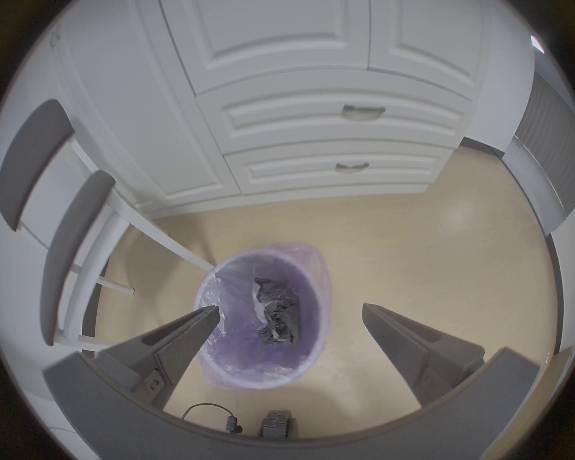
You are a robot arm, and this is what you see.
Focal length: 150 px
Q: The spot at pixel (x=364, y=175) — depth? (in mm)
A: 505 millimetres
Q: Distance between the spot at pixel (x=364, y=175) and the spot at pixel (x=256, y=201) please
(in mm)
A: 431 millimetres
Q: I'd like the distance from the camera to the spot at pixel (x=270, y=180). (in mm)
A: 527 millimetres
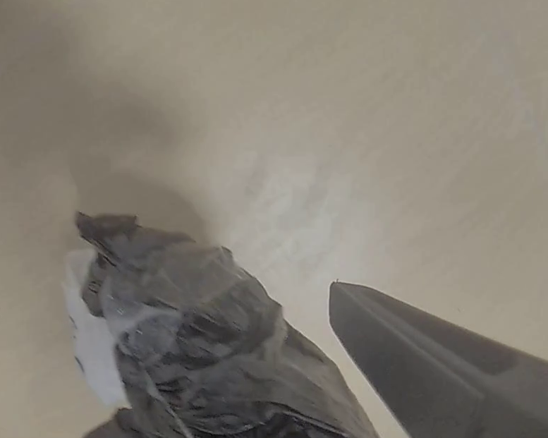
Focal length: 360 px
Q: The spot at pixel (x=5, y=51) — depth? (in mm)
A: 188 millimetres
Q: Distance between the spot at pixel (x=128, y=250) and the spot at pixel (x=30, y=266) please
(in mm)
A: 128 millimetres
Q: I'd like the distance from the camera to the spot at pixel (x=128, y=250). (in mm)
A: 156 millimetres
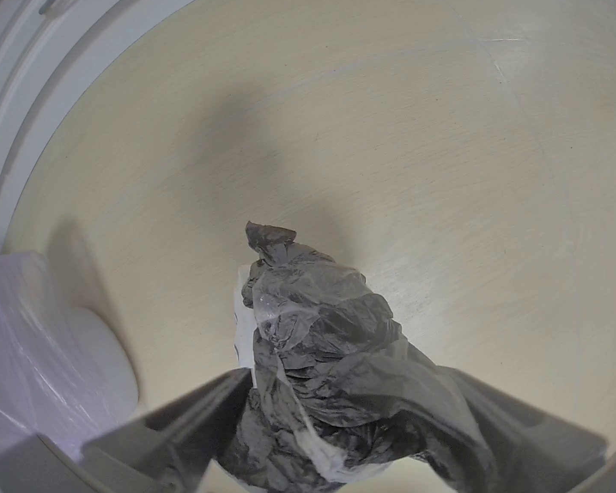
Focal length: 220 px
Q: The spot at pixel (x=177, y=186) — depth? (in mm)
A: 219 millimetres
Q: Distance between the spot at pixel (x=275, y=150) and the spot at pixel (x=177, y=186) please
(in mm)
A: 111 millimetres
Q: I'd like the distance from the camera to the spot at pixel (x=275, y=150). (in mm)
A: 203 millimetres
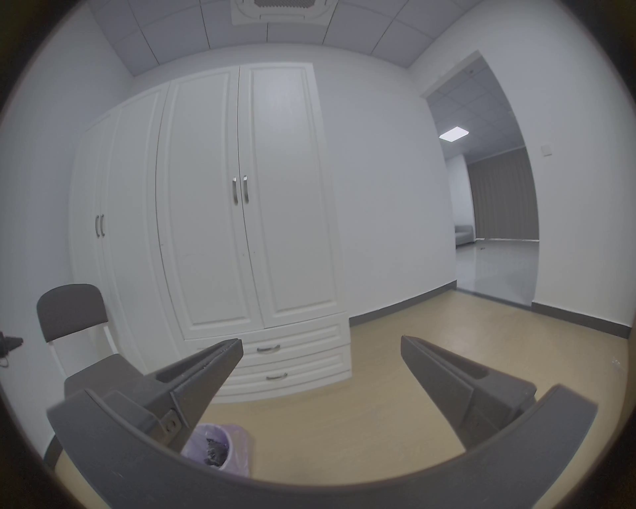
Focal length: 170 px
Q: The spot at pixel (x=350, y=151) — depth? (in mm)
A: 1295 millimetres
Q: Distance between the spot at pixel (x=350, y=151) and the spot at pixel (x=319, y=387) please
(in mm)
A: 1694 millimetres
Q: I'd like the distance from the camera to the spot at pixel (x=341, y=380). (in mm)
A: 849 millimetres
